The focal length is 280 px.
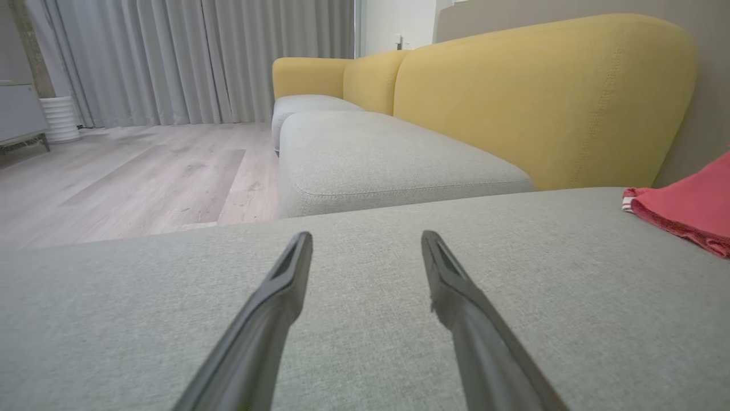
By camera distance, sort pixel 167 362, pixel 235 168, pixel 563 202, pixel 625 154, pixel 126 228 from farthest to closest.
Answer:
pixel 235 168 > pixel 126 228 > pixel 625 154 > pixel 563 202 > pixel 167 362

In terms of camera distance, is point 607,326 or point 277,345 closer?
point 277,345

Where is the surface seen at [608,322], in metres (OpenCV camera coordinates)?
(0.155, 0.067, 0.169)

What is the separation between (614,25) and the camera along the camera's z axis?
0.507 metres

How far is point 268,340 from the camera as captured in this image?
0.067 metres

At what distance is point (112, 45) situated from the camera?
257.9 cm

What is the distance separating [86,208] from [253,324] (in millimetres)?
1584

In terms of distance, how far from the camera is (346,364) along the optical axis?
0.145 metres

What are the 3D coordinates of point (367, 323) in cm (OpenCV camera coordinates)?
(0.2, 6.4, 16.8)

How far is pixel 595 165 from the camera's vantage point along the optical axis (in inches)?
22.74

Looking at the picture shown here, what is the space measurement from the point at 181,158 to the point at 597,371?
2.224 meters

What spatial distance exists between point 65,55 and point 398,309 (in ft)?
13.310

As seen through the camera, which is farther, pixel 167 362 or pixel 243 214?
pixel 243 214

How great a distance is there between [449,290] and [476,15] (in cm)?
159.6

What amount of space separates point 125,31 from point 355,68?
2404 mm

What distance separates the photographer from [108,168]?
1621mm

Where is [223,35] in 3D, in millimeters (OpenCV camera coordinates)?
(-1451, -1880, 2796)

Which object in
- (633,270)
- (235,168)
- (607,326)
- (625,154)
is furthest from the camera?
(235,168)

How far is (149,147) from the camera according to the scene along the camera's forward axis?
2068 millimetres

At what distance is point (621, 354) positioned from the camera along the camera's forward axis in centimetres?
15.0

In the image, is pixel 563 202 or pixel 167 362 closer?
pixel 167 362

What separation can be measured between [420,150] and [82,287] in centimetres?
60.0

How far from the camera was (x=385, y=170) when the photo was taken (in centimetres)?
55.2
